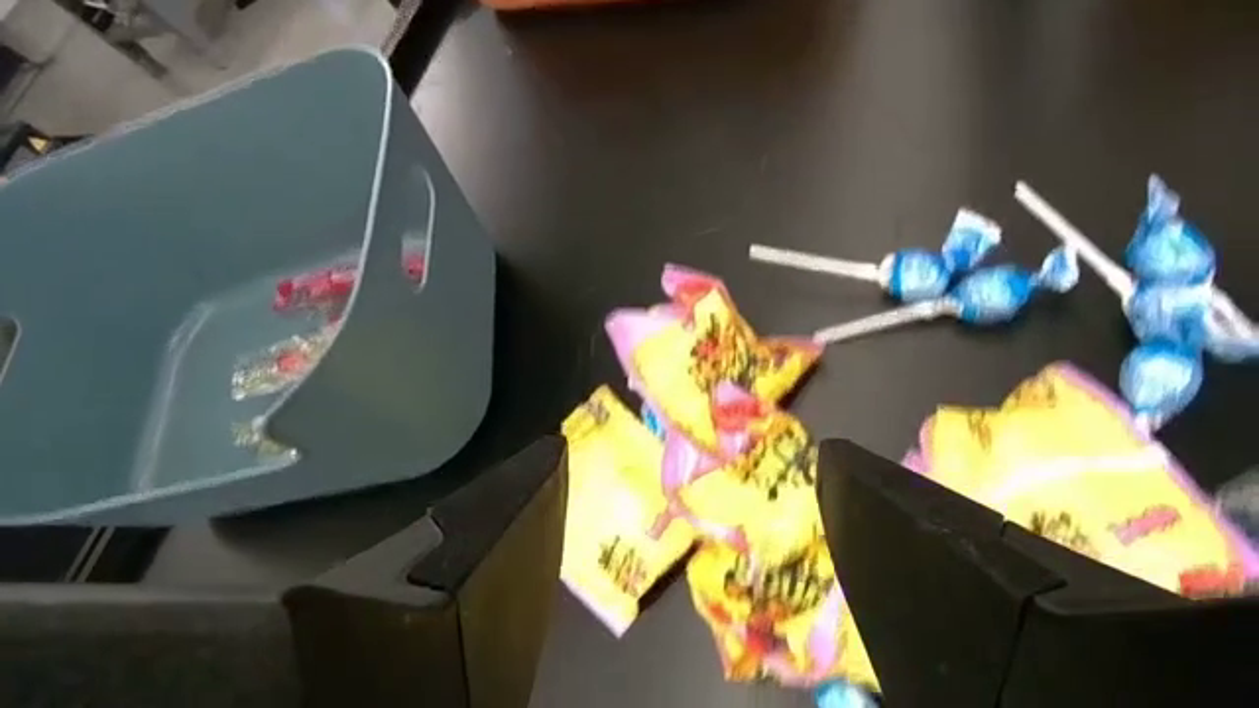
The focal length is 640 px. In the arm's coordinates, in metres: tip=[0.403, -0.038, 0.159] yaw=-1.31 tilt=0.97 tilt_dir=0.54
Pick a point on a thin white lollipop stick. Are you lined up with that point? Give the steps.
Thin white lollipop stick: pixel (1055, 223)
Going straight down, the gripper lands at: (805, 606)
Error right in the picture ≈ 0.114 m
Error up in the picture ≈ 0.136 m
Picture right, in the arm's axes = (cos(yaw), sin(yaw)) = (cos(-1.31), sin(-1.31)) = (0.258, -0.966)
Picture up, in the arm's axes = (-sin(yaw), cos(yaw)) = (0.966, 0.258)
Move = error right × picture right + error up × picture up = 0.114 × (0.258, -0.966) + 0.136 × (0.966, 0.258) = (0.161, -0.075) m
Goal = tip + move = (0.403, -0.038) + (0.161, -0.075) = (0.564, -0.113) m
Length of the move = √(0.161² + (-0.075)²) = 0.178 m
Lined up (within 0.02 m)? 0.178 ≥ 0.02, so no
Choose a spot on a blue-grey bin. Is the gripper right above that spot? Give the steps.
Blue-grey bin: pixel (282, 177)
Going straight down, the gripper lands at: (805, 606)
Error right in the picture ≈ -0.240 m
Error up in the picture ≈ 0.230 m
Picture right, in the arm's axes = (cos(yaw), sin(yaw)) = (cos(-1.31), sin(-1.31)) = (0.258, -0.966)
Picture up, in the arm's axes = (-sin(yaw), cos(yaw)) = (0.966, 0.258)
Move = error right × picture right + error up × picture up = -0.240 × (0.258, -0.966) + 0.230 × (0.966, 0.258) = (0.160, 0.291) m
Goal = tip + move = (0.403, -0.038) + (0.160, 0.291) = (0.563, 0.253) m
Length of the move = √(0.160² + 0.291²) = 0.332 m
Lined up (within 0.02 m)? 0.332 ≥ 0.02, so no
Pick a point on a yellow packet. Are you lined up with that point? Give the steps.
Yellow packet: pixel (618, 557)
Going straight down, the gripper lands at: (805, 606)
Error right in the picture ≈ -0.071 m
Error up in the picture ≈ 0.027 m
Picture right, in the arm's axes = (cos(yaw), sin(yaw)) = (cos(-1.31), sin(-1.31)) = (0.258, -0.966)
Picture up, in the arm's axes = (-sin(yaw), cos(yaw)) = (0.966, 0.258)
Move = error right × picture right + error up × picture up = -0.071 × (0.258, -0.966) + 0.027 × (0.966, 0.258) = (0.008, 0.076) m
Goal = tip + move = (0.403, -0.038) + (0.008, 0.076) = (0.411, 0.038) m
Length of the move = √(0.008² + 0.076²) = 0.076 m
Lined up (within 0.02 m)? 0.076 ≥ 0.02, so no
